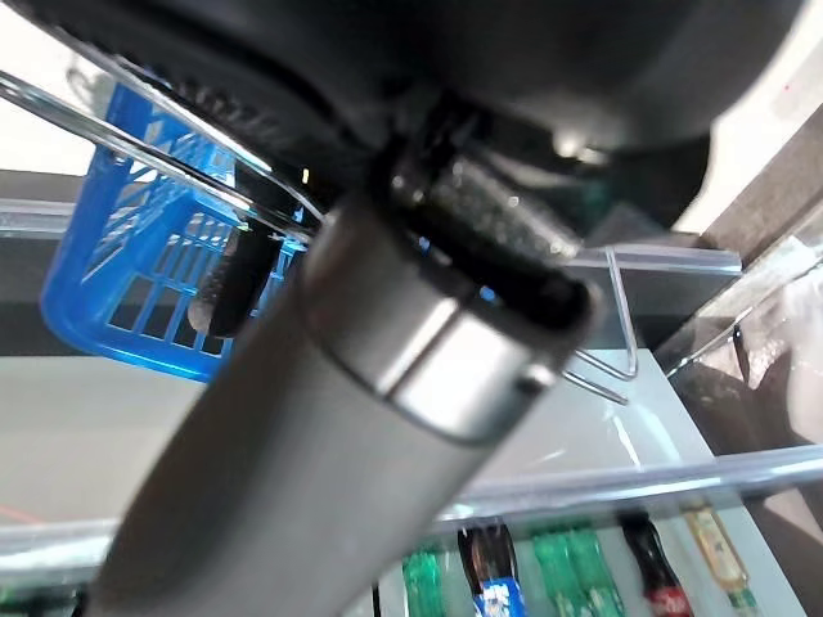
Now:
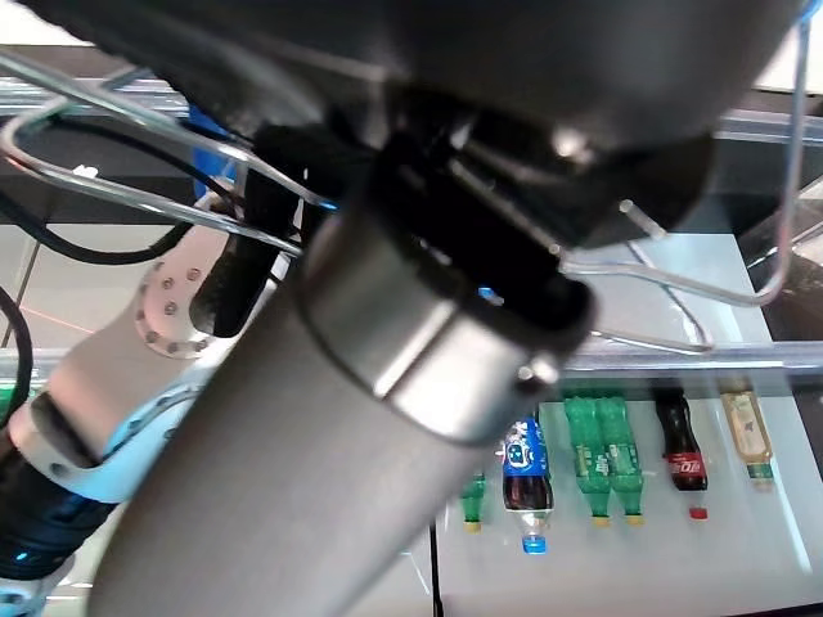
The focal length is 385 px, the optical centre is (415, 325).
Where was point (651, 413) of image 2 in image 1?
[621, 543]
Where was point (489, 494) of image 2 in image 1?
out of view
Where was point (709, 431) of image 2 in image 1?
[681, 556]
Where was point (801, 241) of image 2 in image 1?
[706, 352]
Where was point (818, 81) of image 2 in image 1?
[694, 221]
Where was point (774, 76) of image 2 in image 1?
hidden
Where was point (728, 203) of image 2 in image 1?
[640, 322]
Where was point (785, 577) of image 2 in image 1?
out of view
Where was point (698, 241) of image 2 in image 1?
[621, 356]
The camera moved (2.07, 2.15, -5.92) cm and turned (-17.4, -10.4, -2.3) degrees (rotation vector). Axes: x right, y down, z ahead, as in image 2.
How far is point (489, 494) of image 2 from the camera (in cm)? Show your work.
Match in image 1: out of view, so can't triangulate
Depth by eye ~ 71.0 cm
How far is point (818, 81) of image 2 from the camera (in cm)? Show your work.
Match in image 1: (694, 221)
Lens distortion: too large to triangulate
Depth by eye ~ 68.7 cm
